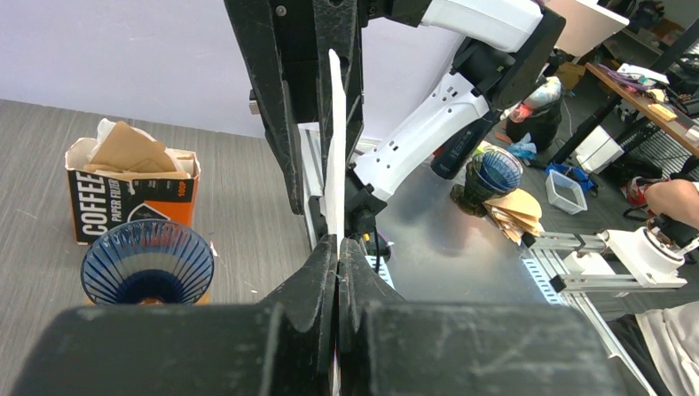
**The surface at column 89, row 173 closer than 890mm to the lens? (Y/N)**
Y.

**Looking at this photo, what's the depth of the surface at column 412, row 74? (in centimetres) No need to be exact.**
From the lens, the surface at column 412, row 74 is about 82cm away.

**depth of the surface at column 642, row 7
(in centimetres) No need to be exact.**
The estimated depth of the surface at column 642, row 7 from the camera is 429cm.

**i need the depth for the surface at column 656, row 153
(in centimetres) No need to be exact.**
The camera sees the surface at column 656, row 153 at a depth of 317cm.

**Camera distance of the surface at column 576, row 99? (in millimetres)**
In this image, the depth of the surface at column 576, row 99 is roughly 4469mm.

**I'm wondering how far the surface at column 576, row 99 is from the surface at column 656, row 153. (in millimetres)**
Taking depth into account, the surface at column 656, row 153 and the surface at column 576, row 99 are 1511mm apart.

